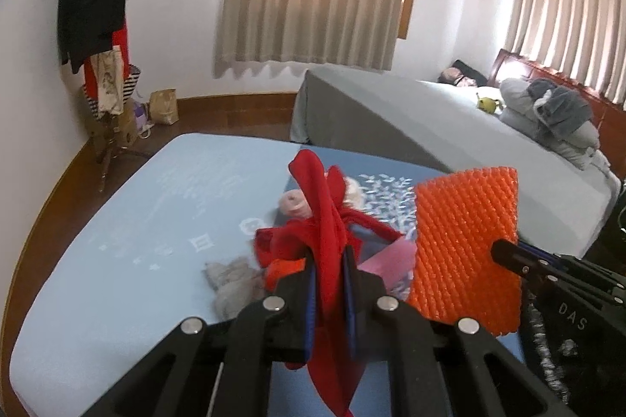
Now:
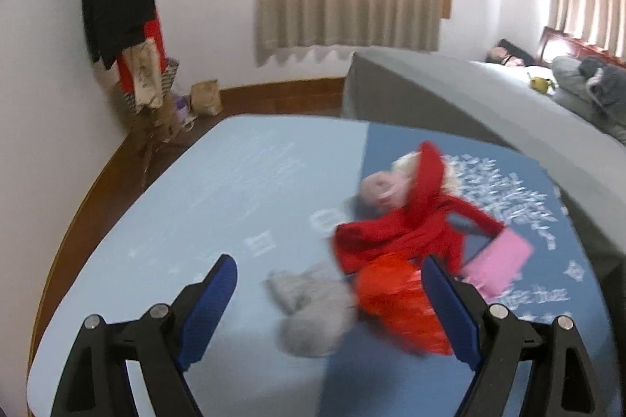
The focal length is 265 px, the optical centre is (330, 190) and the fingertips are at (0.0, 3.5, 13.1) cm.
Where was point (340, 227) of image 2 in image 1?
[259, 231]
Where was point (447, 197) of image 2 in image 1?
[348, 210]
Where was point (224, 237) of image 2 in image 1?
[174, 236]
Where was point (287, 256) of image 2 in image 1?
[220, 253]
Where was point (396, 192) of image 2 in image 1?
[304, 205]
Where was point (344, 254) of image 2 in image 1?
[261, 252]
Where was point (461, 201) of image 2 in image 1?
[362, 213]
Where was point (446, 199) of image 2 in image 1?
[346, 212]
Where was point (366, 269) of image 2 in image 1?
[273, 263]
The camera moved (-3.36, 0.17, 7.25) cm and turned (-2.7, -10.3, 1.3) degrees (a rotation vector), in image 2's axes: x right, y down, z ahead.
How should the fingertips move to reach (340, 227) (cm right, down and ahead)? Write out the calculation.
In image 1: (259, 231)
Lens distortion: too large to triangulate
Depth by eye ~ 21.7 cm
Right of the camera = (x - centre x) * depth / focal length = (340 - 330) * 21.7 / 265 = 0.8 cm
Down from the camera = (y - centre y) * depth / focal length = (227 - 190) * 21.7 / 265 = 3.0 cm
Offset = (right, down, depth) - fingertips = (0.8, 3.0, 21.7) - (0.0, 3.5, 13.1) = (0.8, -0.5, 8.6) cm
Would the fingertips close on that exact spot? no
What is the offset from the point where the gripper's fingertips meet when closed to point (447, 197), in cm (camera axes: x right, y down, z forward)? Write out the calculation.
In image 1: (348, 210)
Lens distortion: too large to triangulate
Depth by eye ~ 23.2 cm
Right of the camera ~ 11.0 cm
Down from the camera ~ 0.7 cm
Offset = (right, down, depth) - fingertips = (11.0, 0.7, 23.2) - (0.0, 3.5, 13.1) = (11.0, -2.8, 10.1) cm
Would the fingertips close on that exact spot? no
